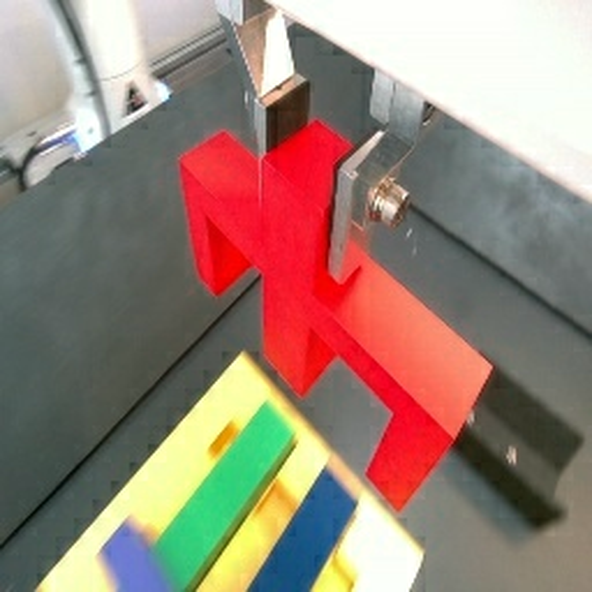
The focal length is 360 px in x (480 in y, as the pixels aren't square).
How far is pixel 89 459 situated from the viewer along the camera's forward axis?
399 mm

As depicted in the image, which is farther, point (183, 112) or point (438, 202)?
point (438, 202)

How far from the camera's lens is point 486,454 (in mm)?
370

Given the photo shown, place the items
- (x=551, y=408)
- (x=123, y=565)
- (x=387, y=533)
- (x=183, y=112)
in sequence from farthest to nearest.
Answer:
(x=183, y=112)
(x=551, y=408)
(x=387, y=533)
(x=123, y=565)

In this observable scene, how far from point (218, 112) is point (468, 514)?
464 mm

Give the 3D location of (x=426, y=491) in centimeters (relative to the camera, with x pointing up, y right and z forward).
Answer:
(-15.6, 14.8, 38.7)

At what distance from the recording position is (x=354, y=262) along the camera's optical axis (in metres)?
0.143

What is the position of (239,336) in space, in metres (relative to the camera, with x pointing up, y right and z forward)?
(-0.037, -0.065, 0.476)

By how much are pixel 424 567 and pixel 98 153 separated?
470 millimetres

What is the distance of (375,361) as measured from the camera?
138mm

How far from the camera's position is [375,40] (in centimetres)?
7.6

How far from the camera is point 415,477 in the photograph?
15.1 cm

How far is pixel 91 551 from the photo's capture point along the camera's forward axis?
12.13 inches

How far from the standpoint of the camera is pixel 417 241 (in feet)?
1.846

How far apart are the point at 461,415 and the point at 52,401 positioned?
398mm

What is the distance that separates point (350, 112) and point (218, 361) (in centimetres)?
38.7

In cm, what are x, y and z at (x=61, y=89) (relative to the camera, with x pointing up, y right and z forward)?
(35.6, -51.5, 81.0)

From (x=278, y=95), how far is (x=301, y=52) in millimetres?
476

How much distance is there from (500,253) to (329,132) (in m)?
0.485

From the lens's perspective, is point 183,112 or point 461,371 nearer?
point 461,371

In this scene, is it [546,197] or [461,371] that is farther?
[546,197]

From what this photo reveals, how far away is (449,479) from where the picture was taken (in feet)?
1.290

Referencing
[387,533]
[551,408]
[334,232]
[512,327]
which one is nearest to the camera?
[334,232]
